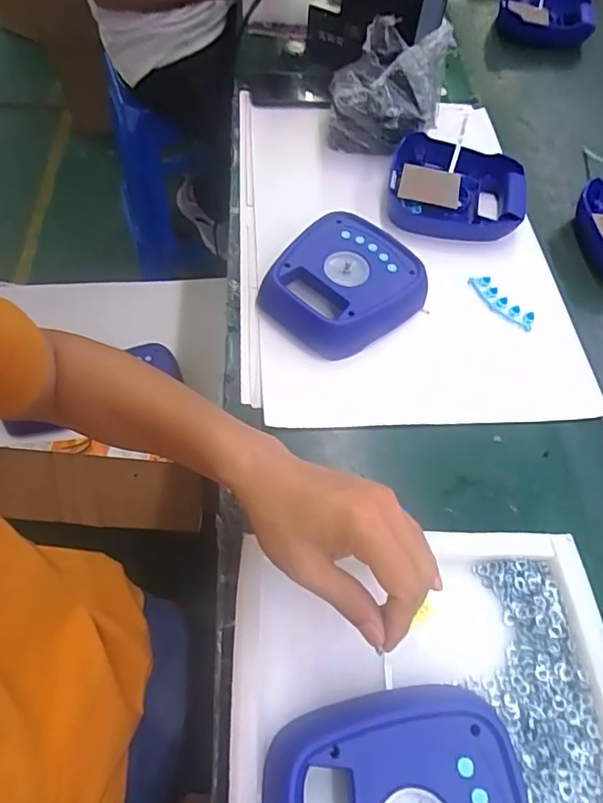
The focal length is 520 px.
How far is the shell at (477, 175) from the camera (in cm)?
70.3
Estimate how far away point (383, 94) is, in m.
0.668
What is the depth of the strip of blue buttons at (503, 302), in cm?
62.4
